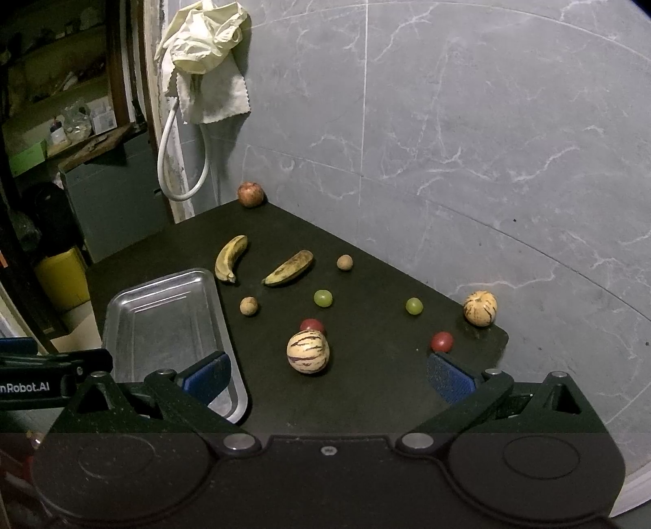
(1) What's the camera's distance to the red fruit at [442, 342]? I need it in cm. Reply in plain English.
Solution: Approximately 37.8 cm.
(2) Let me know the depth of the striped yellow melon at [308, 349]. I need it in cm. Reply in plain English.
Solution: Estimated at 34.2 cm.
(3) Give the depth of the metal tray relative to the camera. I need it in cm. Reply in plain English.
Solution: Roughly 42.7 cm.
